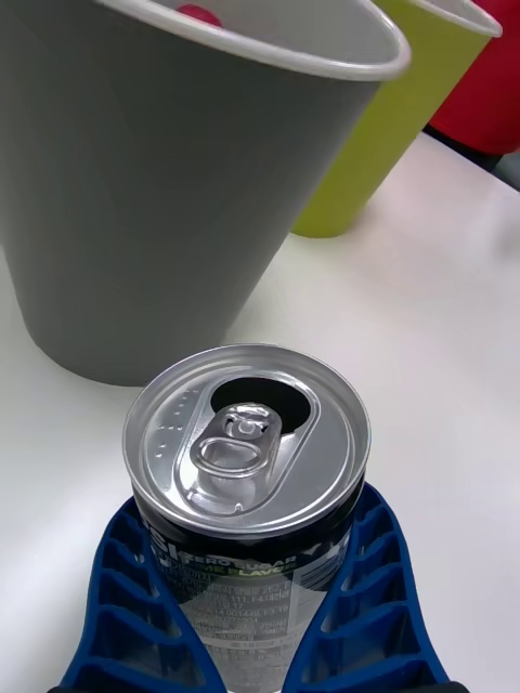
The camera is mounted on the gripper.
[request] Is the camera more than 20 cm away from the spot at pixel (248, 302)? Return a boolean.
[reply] true
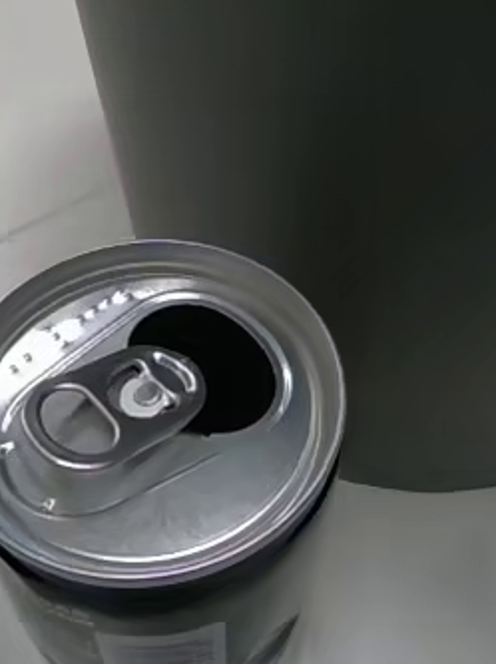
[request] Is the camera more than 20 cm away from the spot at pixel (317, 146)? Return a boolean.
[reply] false
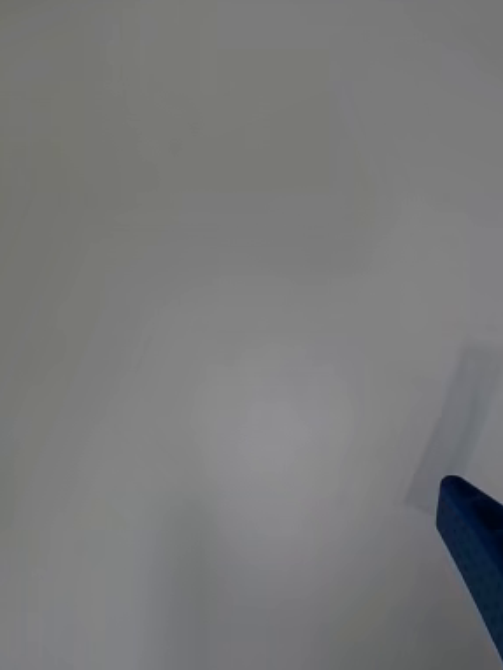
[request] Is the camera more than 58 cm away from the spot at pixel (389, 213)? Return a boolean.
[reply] false
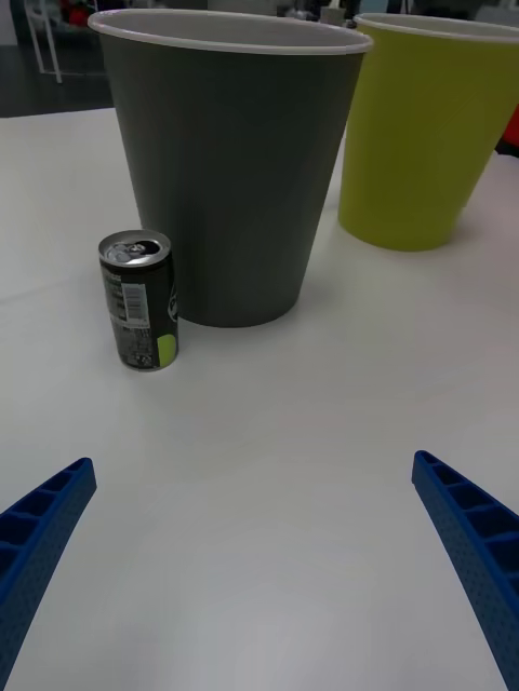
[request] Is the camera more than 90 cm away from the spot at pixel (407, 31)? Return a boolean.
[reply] false
